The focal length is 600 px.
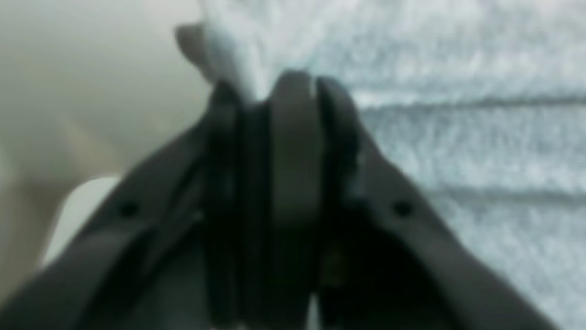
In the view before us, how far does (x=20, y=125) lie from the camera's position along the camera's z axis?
0.706 metres

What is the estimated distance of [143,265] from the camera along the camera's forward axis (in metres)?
0.079

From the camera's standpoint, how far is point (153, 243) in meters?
0.082

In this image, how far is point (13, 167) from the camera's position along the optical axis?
758mm

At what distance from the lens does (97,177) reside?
76.5 centimetres

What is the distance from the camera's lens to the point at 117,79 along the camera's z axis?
0.624m

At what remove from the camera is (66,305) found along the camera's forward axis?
6.7cm

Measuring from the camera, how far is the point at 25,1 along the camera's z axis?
22.19 inches
